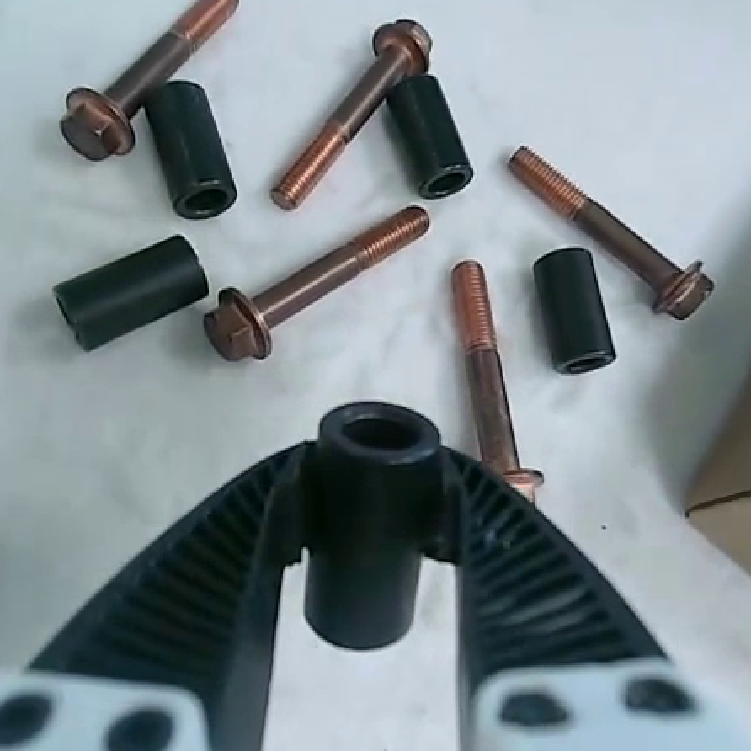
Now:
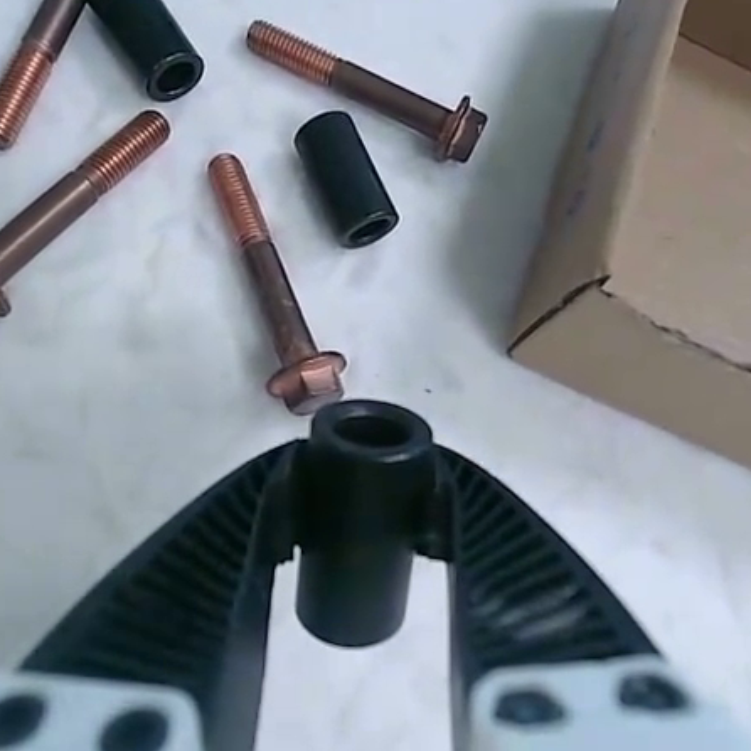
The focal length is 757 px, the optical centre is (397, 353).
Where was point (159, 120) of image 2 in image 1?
[423, 216]
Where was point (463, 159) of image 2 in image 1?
[681, 317]
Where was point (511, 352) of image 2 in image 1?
[689, 514]
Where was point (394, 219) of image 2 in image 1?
[610, 359]
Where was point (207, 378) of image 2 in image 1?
hidden
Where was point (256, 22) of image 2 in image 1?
[523, 148]
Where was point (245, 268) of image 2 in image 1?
[466, 369]
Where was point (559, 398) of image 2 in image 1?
[725, 571]
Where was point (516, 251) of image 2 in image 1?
[710, 416]
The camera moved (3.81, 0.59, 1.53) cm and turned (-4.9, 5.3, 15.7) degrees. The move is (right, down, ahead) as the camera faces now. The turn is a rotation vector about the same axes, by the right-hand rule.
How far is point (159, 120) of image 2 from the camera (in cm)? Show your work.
Match in image 1: (423, 216)
Lens distortion: small
Without the rotation = (423, 216) rotated by (4.9, -5.3, -15.7) degrees = (306, 156)
Parallax in x = 306 - 159 = 147 px
Pixels from centre = 306 - 397 = -91 px
Depth = (focal length × move right - pixels from centre × move ahead) / parallax = (757 × 3.81 - (-91) × 1.53) / 147 = (2884.17 - (-139.23)) / 147 = 3023.4 / 147 = 20.6 cm
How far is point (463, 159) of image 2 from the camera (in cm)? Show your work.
Match in image 1: (681, 317)
Lens distortion: small
Without the rotation = (681, 317) rotated by (4.9, -5.3, -15.7) degrees = (579, 189)
Parallax in x = 579 - 463 = 116 px
Pixels from centre = 579 - 397 = 182 px
Depth = (focal length × move right - pixels from centre × move ahead) / parallax = (757 × 3.81 - 182 × 1.53) / 116 = (2884.17 - 278.46) / 116 = 2605.71 / 116 = 22.5 cm
